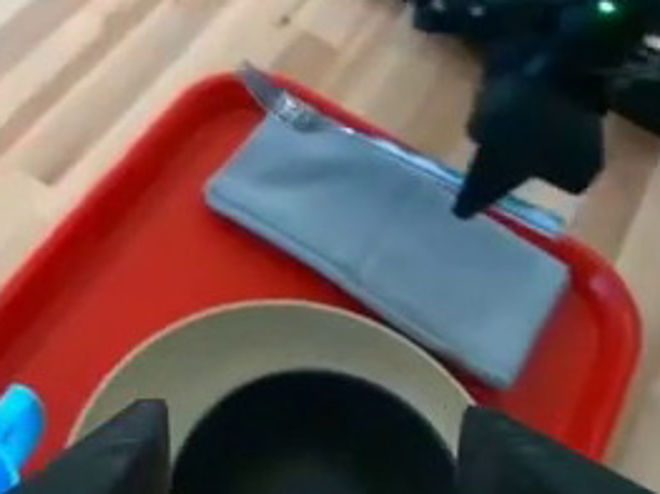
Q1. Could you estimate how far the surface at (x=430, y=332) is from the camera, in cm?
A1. 53.1 cm

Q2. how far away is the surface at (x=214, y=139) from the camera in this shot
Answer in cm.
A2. 59.0 cm

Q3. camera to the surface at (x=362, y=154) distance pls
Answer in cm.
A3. 59.5 cm

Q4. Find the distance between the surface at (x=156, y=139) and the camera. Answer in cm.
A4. 55.6 cm

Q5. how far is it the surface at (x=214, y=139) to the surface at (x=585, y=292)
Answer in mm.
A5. 284 mm

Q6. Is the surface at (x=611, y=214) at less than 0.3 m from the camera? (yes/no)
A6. No

